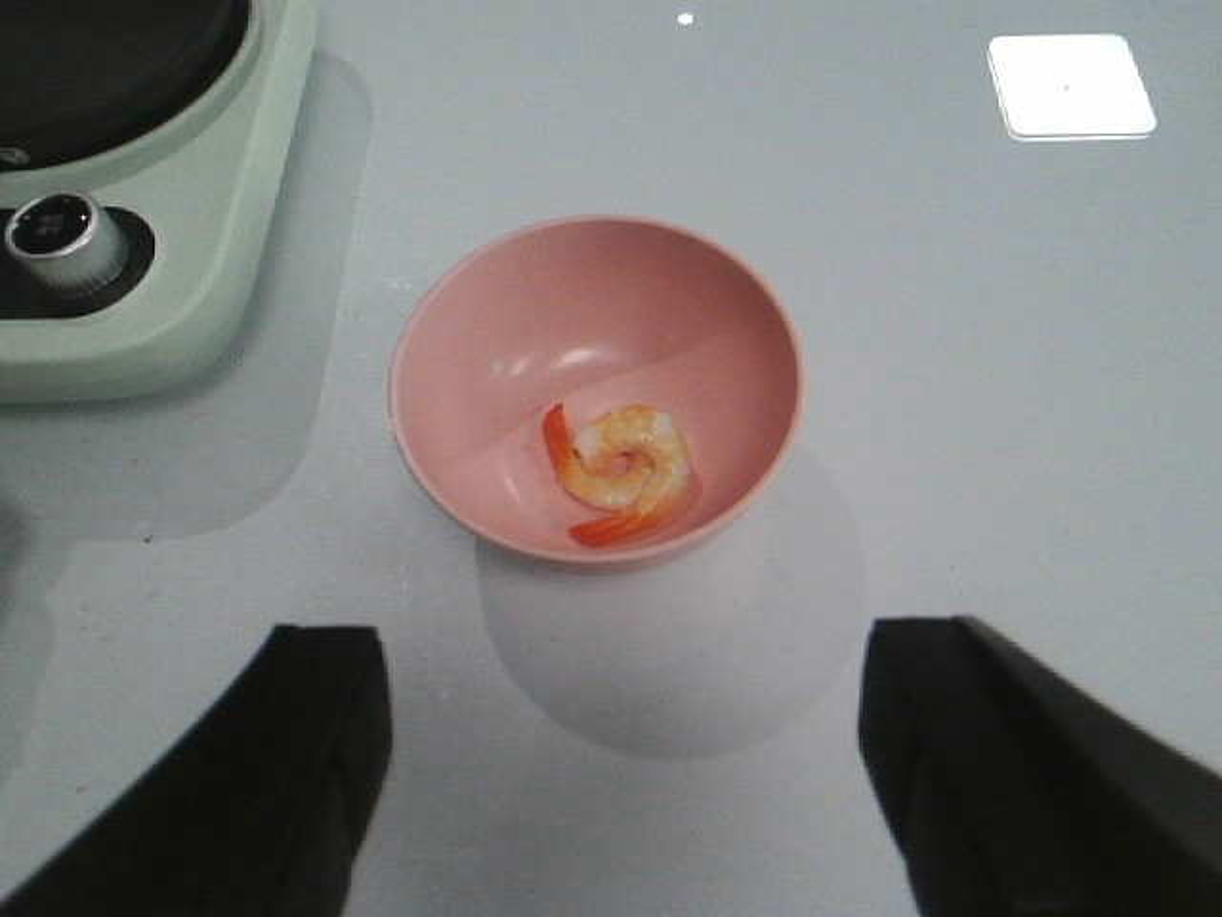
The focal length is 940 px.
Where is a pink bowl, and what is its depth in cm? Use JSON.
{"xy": [592, 314], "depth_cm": 35.9}
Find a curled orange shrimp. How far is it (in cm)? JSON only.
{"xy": [625, 467], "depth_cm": 33.8}
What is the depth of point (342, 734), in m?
0.093
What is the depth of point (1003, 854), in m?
0.078
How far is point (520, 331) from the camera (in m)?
0.353
